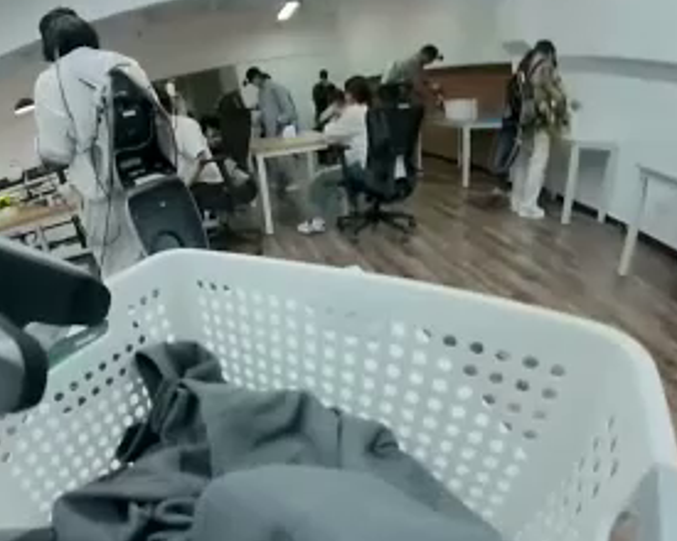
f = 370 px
Operator: Under 5 m from the camera, pixel (508, 261)?
Robot: Yes
Operator: From where this photo was taken, how far away is pixel (92, 18)? Round it.
Robot: 2.5 m
Operator: Depth to pixel (220, 202), please. Round it.
Robot: 2.8 m
Operator: Pixel (222, 185) — depth? Round it.
Robot: 2.8 m
